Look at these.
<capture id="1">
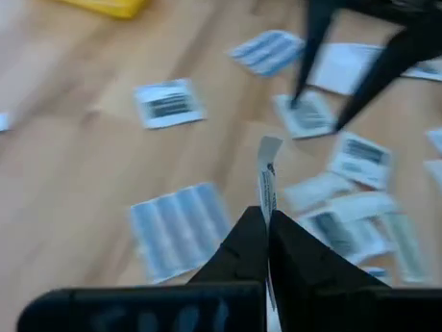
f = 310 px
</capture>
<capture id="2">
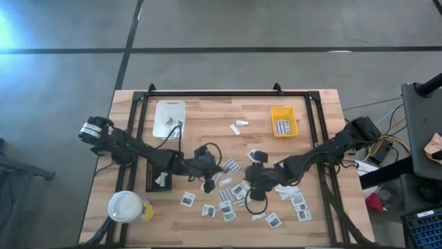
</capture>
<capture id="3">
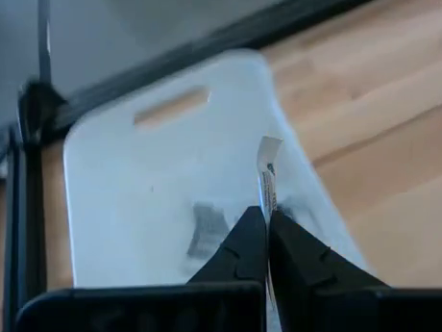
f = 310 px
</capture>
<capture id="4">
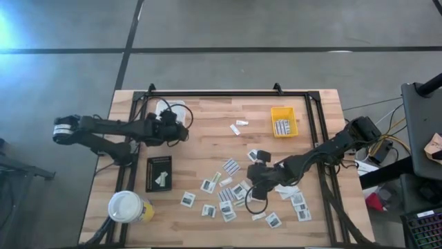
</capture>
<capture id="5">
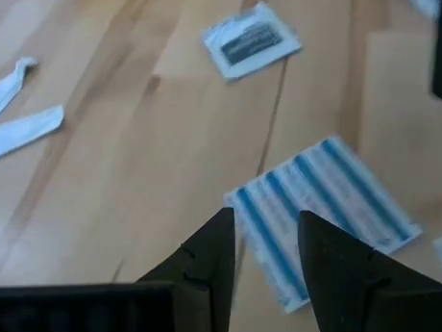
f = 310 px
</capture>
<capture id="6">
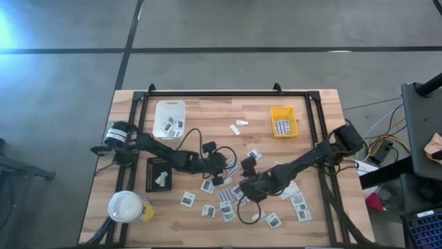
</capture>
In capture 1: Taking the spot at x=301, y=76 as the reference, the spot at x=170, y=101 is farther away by 11.5 centimeters.
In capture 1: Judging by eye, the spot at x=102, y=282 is 19.5 centimeters from the camera.
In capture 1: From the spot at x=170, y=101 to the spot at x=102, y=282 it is 16.3 centimeters.
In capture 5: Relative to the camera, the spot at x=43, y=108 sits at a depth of 21.5 centimeters.
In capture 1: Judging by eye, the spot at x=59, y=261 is 20.0 centimeters from the camera.
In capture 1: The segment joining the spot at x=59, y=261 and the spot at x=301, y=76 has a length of 18.5 centimeters.
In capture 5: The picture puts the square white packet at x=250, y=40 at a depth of 20.0 centimeters.
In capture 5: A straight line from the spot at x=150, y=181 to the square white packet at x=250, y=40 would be 11.0 centimeters long.
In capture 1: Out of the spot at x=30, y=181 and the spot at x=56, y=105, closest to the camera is the spot at x=30, y=181.
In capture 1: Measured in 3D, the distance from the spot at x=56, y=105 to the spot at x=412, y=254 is 31.3 centimeters.
